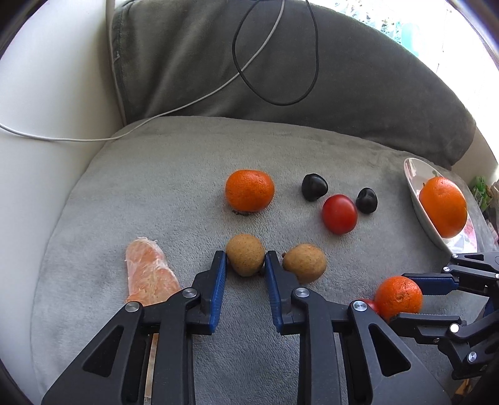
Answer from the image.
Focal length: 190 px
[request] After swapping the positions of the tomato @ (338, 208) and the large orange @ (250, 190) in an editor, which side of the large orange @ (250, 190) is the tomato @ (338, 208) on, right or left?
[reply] Left
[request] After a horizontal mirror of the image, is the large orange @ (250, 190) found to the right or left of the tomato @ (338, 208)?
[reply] Right
